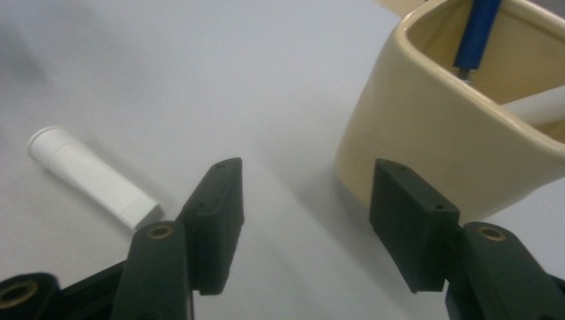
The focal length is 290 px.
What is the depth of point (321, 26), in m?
0.299
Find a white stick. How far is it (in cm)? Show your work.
Pixel: (536, 106)
Edges: (533, 95), (542, 123)
Apparent size = √((542 - 533)² + (123 - 95)²) = 29 px
Physical size ≈ 1.2 cm
Distance = focal length · physical size / apparent size = 290 · 1.2 / 29 = 12.0 cm
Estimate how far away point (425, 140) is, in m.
0.121
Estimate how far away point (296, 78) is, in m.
0.256
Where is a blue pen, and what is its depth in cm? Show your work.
Pixel: (477, 34)
Edges: (466, 30), (488, 38)
Apparent size = √((488 - 466)² + (38 - 30)²) = 23 px
Physical size ≈ 1.1 cm
Distance = focal length · physical size / apparent size = 290 · 1.1 / 23 = 13.9 cm
